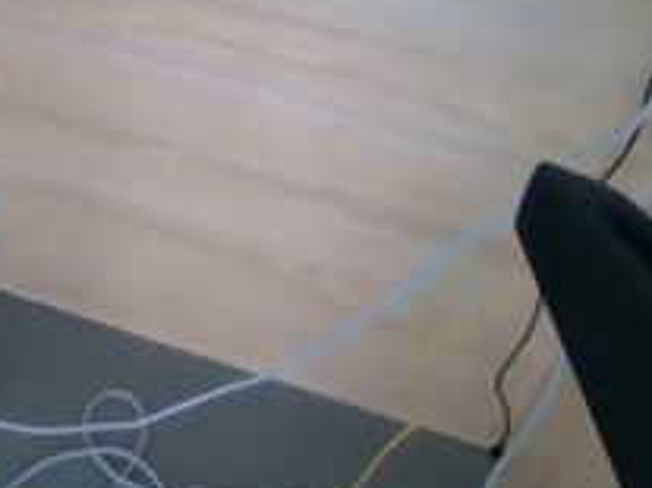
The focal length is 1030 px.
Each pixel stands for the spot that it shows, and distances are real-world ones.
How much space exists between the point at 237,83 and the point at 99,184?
23.7cm

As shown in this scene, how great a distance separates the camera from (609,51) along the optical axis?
1.086m

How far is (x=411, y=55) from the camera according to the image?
111.1cm

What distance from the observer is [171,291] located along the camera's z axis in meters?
1.358

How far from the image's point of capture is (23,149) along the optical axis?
124.2cm

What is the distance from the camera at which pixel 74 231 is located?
4.323ft

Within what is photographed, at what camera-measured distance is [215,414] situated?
1.353 meters

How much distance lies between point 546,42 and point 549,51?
0.010m

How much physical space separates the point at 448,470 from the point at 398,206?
373 millimetres

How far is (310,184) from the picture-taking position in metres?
1.224

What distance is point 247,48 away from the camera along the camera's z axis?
1.126m

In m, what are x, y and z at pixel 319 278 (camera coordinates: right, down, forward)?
(-0.013, 0.042, 1.311)

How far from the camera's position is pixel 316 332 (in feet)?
4.476

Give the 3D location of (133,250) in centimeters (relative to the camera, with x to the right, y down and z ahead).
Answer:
(-24.8, 0.8, 132.4)

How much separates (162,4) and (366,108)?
24.7 cm

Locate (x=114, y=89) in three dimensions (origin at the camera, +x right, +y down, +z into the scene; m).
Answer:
(-0.242, -0.180, 1.175)

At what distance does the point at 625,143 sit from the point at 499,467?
1.505ft

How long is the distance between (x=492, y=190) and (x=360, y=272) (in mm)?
191
